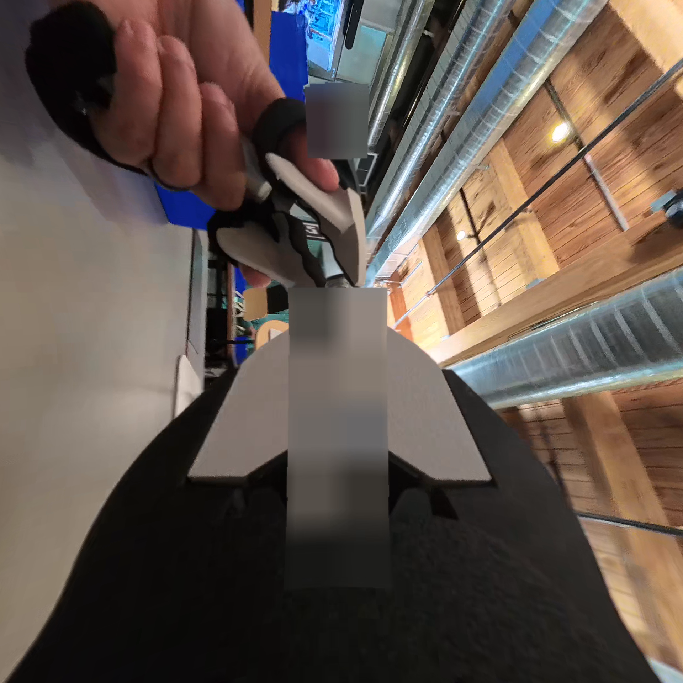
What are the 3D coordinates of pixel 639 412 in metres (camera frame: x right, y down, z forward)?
(2.224, 0.532, 2.136)

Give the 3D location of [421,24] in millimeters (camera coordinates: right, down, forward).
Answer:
(968, -3825, 3457)

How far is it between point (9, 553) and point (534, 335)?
2.272 meters

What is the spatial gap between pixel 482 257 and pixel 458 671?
3.908m

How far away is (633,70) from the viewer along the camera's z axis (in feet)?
6.659

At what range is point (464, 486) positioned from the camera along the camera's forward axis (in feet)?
0.202

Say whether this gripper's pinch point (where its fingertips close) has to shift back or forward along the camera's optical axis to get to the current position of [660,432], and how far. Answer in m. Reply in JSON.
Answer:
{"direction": "forward", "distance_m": 1.889}

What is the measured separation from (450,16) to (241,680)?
5.404 metres

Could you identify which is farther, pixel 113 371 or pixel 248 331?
pixel 248 331

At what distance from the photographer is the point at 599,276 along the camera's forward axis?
177.2cm

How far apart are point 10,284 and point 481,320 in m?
2.954

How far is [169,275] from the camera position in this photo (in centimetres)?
39.5

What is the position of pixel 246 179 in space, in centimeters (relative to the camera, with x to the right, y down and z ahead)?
(-5.3, -9.0, 15.9)

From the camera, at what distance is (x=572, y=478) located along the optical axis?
8.245 feet

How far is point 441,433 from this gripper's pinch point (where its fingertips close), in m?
0.082

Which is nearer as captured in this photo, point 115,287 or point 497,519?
point 497,519

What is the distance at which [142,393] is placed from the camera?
0.950ft

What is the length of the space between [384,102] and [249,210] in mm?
5325

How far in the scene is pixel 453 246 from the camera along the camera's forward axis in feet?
12.707

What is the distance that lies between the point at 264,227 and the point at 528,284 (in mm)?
2880

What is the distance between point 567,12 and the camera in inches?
73.84

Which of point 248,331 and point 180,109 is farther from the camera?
point 248,331

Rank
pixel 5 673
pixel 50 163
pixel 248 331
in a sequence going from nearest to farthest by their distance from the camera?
pixel 5 673 → pixel 50 163 → pixel 248 331

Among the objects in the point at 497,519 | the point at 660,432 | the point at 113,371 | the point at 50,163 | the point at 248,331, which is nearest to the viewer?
the point at 497,519

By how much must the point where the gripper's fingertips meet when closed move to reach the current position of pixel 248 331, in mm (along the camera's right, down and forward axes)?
(-992, -94, 2902)

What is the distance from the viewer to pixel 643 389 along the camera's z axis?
210.4 cm

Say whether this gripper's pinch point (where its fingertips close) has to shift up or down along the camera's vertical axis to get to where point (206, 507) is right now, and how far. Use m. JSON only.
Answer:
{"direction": "down", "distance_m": 0.043}
